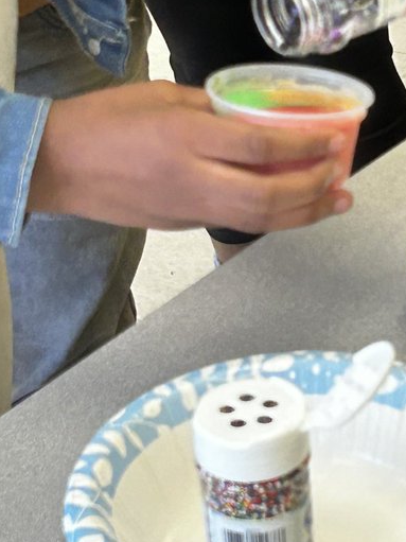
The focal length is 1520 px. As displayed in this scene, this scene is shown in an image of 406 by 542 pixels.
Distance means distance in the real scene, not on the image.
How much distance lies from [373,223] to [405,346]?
0.42ft

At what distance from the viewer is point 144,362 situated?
86 centimetres

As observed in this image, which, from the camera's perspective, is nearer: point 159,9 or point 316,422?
point 316,422

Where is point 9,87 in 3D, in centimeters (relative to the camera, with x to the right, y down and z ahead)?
(-13, -12, 101)

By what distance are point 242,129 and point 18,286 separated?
0.75 metres

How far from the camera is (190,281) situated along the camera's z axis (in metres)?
2.01

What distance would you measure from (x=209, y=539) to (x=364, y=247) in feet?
1.03

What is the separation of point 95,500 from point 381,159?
38 cm

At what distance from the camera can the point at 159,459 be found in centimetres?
77

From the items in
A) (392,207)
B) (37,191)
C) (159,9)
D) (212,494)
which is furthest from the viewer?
(159,9)

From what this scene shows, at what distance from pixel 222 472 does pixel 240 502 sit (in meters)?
0.02

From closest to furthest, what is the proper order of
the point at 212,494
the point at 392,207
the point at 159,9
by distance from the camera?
the point at 212,494, the point at 392,207, the point at 159,9

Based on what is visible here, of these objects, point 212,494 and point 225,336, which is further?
point 225,336

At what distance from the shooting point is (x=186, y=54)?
1.52m

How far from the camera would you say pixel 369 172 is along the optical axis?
996 mm

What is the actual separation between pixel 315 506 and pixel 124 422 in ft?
0.34

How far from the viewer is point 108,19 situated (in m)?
1.03

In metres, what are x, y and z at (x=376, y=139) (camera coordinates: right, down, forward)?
(0.19, -0.14, 1.66)

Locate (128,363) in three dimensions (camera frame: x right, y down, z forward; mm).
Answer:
(-41, 51, 862)

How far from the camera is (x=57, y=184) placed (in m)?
0.74

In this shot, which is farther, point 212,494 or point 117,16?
point 117,16

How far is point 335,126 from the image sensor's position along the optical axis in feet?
2.49

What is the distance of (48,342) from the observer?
1.47m
